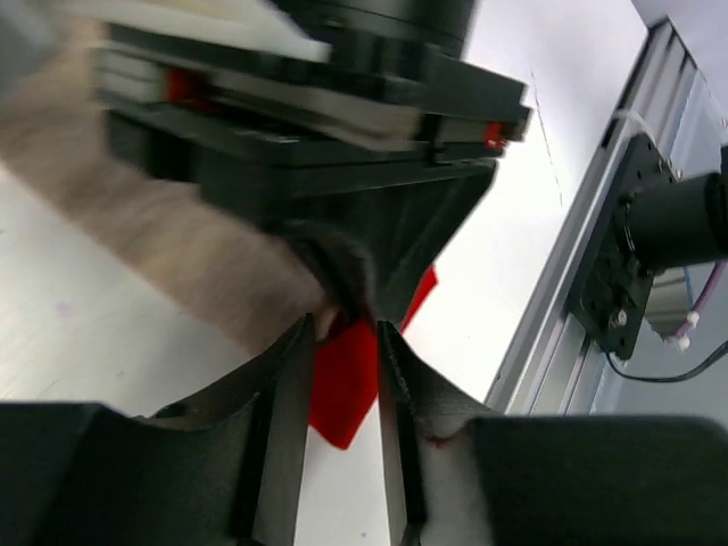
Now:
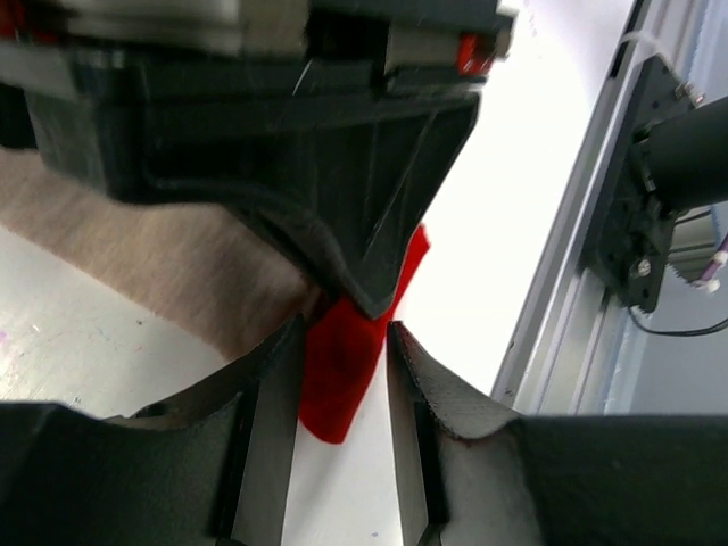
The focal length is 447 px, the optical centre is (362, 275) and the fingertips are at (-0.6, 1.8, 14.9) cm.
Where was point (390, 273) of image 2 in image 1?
[403, 302]
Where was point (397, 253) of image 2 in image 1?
[411, 285]
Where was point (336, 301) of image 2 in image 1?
[355, 321]
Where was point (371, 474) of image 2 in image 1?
[369, 480]
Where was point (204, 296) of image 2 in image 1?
[240, 305]
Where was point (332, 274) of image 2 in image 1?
[361, 299]
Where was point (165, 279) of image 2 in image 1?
[208, 287]
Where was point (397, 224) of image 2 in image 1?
[415, 262]
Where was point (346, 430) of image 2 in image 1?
[352, 437]
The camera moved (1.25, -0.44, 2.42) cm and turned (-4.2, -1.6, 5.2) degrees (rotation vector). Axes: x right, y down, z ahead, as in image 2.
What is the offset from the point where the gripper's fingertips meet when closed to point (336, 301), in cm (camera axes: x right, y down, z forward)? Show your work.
Match in image 1: (355, 321)
Lens distortion: small
With the camera's turn undone = (355, 321) rotated by (4.2, 1.6, -5.2) degrees = (370, 288)
Disparity in x = 370 - 336 = 34 px
Pixels from centre = 370 - 362 = 8 px
Depth = (focal length × move right - pixels from centre × move ahead) / disparity = (447 × 1.25 - 8 × 2.42) / 34 = (558.75 - 19.36) / 34 = 539.39 / 34 = 15.9 cm
Right of the camera = (x - centre x) × depth / focal length = (336 - 362) × 15.9 / 447 = -0.9 cm
Down from the camera = (y - centre y) × depth / focal length = (301 - 275) × 15.9 / 447 = 0.9 cm
Offset = (right, down, depth) - fingertips = (-0.9, 0.9, 15.9) - (-0.6, 1.8, 14.9) = (-0.3, -0.9, 1.0) cm
Would closing now pinch that exact spot? maybe
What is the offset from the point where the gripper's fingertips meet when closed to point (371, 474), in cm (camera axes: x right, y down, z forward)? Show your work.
Match in image 1: (369, 480)
Lens distortion: small
With the camera's turn undone = (369, 480) rotated by (4.2, 1.6, -5.2) degrees = (398, 440)
Disparity in y = 440 - 474 = -34 px
Pixels from centre = 440 - 275 = 165 px
Depth = (focal length × move down - pixels from centre × move ahead) / disparity = (447 × (-0.44) - 165 × 2.42) / (-34) = (-196.68 - 399.3) / (-34) = -595.98 / (-34) = 17.5 cm
Right of the camera = (x - centre x) × depth / focal length = (371 - 362) × 17.5 / 447 = 0.4 cm
Down from the camera = (y - centre y) × depth / focal length = (474 - 275) × 17.5 / 447 = 7.8 cm
Offset = (right, down, depth) - fingertips = (0.4, 7.8, 17.5) - (-0.6, 1.8, 14.9) = (1.0, 6.0, 2.6) cm
Would closing now pinch that exact spot? no
